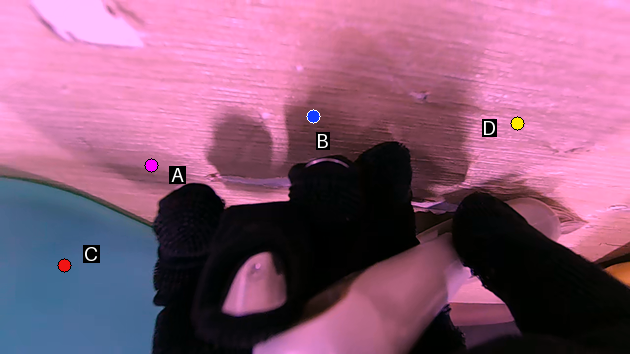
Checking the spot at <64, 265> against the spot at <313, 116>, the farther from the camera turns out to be the spot at <64, 265>.
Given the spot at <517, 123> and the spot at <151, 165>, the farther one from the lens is the spot at <151, 165>.
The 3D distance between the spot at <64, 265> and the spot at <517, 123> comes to 17.8 centimeters.
